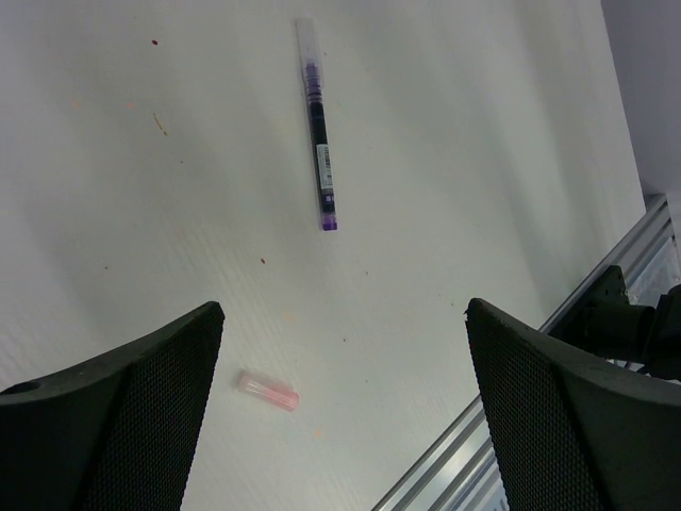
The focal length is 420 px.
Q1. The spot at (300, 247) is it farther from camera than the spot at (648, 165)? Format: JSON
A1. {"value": false}

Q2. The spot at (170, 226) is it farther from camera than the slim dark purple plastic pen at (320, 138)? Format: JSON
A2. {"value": false}

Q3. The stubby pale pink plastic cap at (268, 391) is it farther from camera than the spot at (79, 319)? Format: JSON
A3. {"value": true}

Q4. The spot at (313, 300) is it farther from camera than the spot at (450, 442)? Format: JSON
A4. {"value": false}

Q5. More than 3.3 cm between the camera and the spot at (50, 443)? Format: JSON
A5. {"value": true}

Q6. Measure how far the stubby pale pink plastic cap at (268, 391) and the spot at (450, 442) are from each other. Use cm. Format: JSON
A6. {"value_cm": 19}

